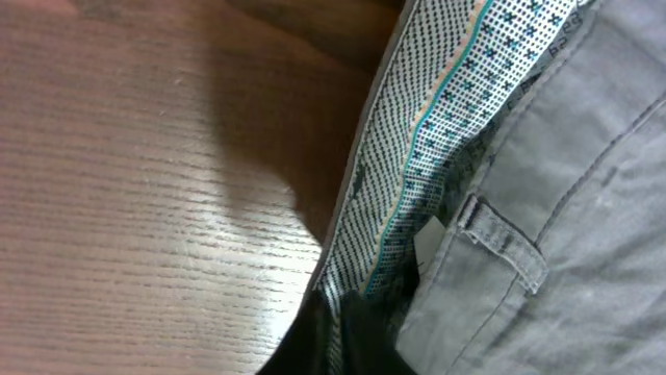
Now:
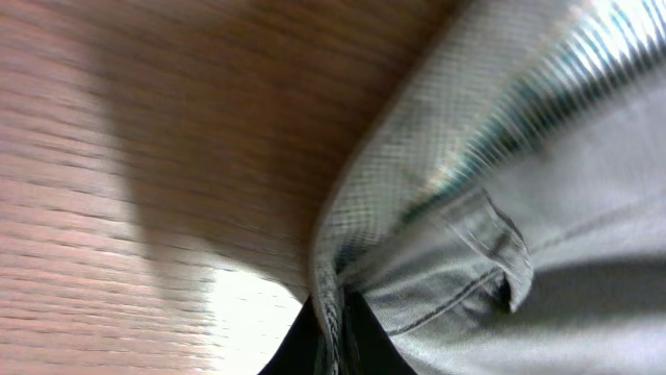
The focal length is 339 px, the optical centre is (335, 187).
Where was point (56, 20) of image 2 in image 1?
[81, 154]
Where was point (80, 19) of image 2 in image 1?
[92, 152]
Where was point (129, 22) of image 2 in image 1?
[117, 148]
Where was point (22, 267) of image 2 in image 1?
[74, 297]
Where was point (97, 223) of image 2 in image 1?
[113, 265]
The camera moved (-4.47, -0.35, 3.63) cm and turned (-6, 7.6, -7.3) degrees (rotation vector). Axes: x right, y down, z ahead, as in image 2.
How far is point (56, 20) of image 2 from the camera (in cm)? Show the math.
In image 1: (81, 154)
Lens distortion: small
Corrected for the turn = (81, 154) rotated by (6, -7.6, 7.3) degrees = (5, 71)
Disparity in x = 5 − 56 = -51 px
Pixels from centre = 5 − 335 = -330 px
Depth = (focal length × move right − pixels from centre × move ahead) ÷ disparity = (339 × (-4.47) − (-330) × 3.63) ÷ (-51) = (-1515.33 − (-1197.9)) ÷ (-51) = -317.43 ÷ (-51) = 6.2 cm
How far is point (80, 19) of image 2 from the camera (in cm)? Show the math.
In image 1: (92, 152)
Lens distortion: small
Corrected for the turn = (92, 152) rotated by (6, -7.6, 7.3) degrees = (20, 71)
Disparity in x = 20 − 80 = -60 px
Pixels from centre = 20 − 335 = -315 px
Depth = (focal length × move right − pixels from centre × move ahead) ÷ disparity = (339 × (-4.47) − (-315) × 3.63) ÷ (-60) = (-1515.33 − (-1143.45)) ÷ (-60) = -371.88 ÷ (-60) = 6.2 cm
